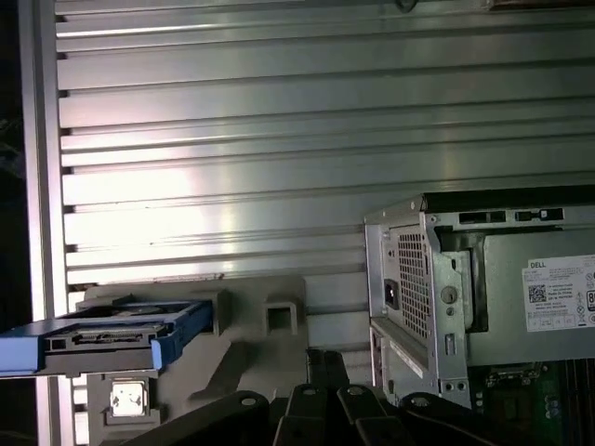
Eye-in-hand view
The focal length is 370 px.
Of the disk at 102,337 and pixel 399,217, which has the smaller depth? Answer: the disk at 102,337
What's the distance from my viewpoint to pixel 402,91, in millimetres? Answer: around 378 millimetres
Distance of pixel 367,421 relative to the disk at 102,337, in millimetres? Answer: around 181 millimetres
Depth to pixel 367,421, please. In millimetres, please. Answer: around 91 millimetres
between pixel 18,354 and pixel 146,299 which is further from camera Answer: pixel 146,299
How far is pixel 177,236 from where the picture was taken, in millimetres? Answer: around 369 millimetres
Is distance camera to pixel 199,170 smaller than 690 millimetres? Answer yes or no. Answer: yes
